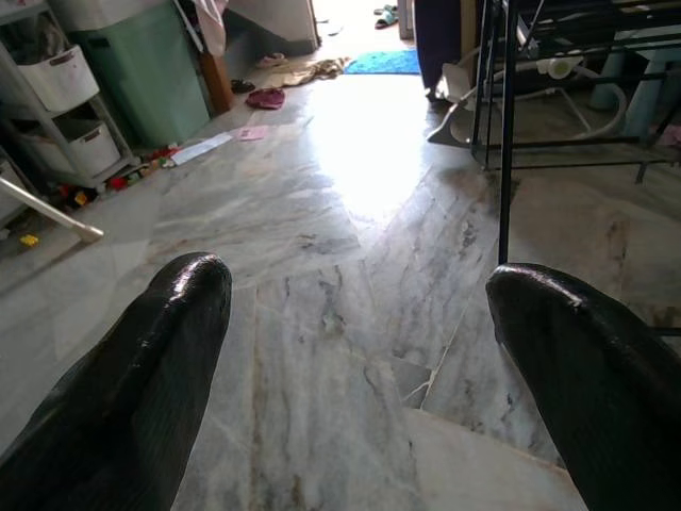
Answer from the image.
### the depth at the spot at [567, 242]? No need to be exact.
111 cm.

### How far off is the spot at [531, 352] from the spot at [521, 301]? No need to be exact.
Roughly 1 cm.

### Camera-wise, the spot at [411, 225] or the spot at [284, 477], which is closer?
Going with the spot at [284, 477].

